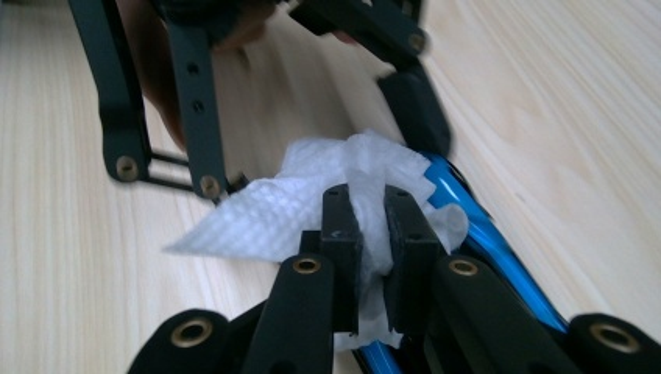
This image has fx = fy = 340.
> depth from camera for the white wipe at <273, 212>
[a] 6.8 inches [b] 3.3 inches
b
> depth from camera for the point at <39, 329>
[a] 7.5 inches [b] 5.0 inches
b
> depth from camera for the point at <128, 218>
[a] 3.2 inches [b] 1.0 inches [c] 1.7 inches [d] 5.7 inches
d
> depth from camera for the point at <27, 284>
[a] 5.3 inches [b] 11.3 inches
a
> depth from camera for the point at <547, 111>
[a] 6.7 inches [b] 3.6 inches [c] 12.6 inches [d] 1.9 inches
a
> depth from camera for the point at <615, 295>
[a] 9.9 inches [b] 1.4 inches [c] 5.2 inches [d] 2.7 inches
c
